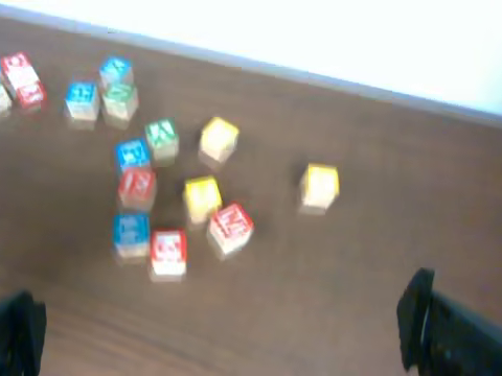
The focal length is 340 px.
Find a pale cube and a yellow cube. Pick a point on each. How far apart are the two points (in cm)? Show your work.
Pale cube: at (169, 240), depth ≈ 30.9 cm
Yellow cube: at (202, 196), depth ≈ 33.5 cm
Difference in the image plane ≈ 4.9 cm
Depth difference = 33.5 − 30.9 = 2.6 cm
Distance = √(difference in the image plane² + depth difference²) = √(4.9² + 2.6²) = 5.5 cm
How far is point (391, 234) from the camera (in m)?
0.358
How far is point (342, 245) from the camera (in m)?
0.348
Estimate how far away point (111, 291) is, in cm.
31.2
